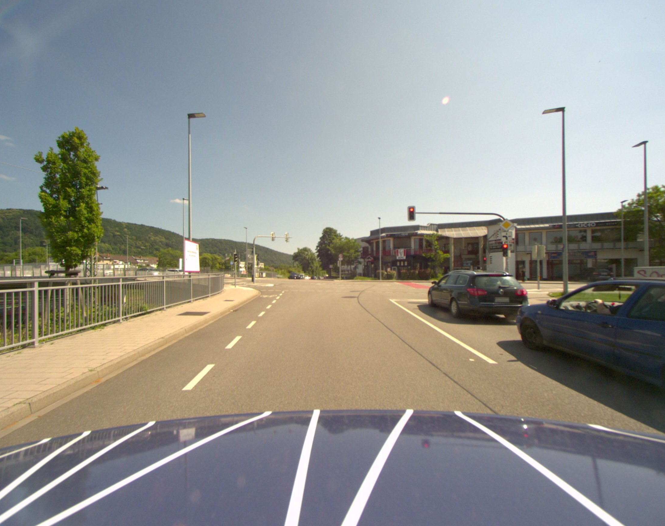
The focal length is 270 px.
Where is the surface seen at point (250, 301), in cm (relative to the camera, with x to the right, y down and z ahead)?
(-459, 217, 1492)

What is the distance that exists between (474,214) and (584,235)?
3831 cm

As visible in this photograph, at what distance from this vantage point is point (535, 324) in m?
5.08

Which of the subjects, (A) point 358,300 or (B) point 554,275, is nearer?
(A) point 358,300

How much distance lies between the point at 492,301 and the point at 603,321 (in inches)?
136

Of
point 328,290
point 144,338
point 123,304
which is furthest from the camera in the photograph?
point 328,290

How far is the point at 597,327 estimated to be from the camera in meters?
3.97

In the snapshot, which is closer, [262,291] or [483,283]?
[483,283]

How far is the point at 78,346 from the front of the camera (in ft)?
18.1

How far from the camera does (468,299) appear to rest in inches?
315

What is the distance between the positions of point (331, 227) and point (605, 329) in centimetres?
6221

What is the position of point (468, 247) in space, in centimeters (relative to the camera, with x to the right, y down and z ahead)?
(2319, -252, 4892)

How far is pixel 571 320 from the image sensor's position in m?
4.67

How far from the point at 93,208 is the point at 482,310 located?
36.9ft

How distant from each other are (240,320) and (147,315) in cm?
302

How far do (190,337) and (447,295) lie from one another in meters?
7.88

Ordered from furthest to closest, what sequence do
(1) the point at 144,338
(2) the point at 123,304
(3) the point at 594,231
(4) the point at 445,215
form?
(3) the point at 594,231
(4) the point at 445,215
(2) the point at 123,304
(1) the point at 144,338

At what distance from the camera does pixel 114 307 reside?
7.25m

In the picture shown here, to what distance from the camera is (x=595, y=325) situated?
4.16 m

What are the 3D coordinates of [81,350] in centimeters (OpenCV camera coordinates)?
(-510, 176, 523)

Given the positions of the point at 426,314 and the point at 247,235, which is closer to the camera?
the point at 426,314

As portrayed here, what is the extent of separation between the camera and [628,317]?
11.9 feet

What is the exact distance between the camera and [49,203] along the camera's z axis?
6934mm
